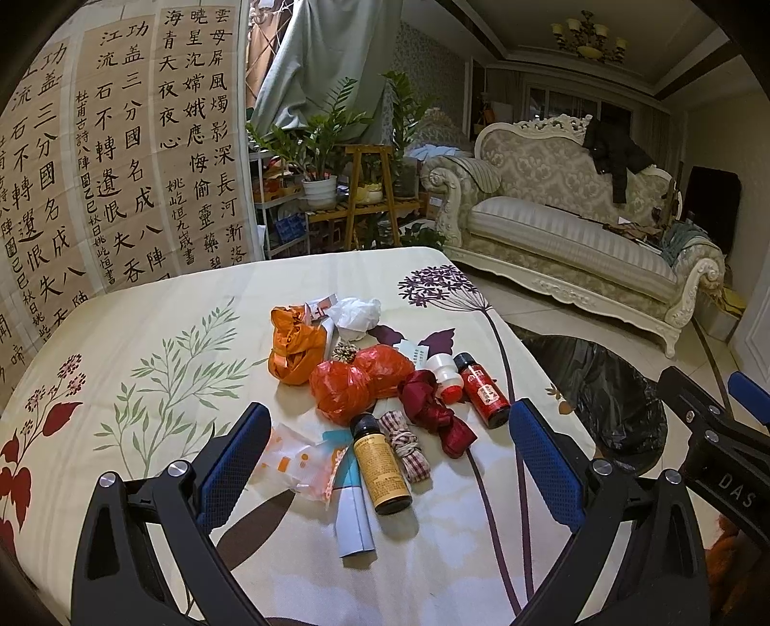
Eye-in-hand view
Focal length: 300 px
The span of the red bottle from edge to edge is 23 mm.
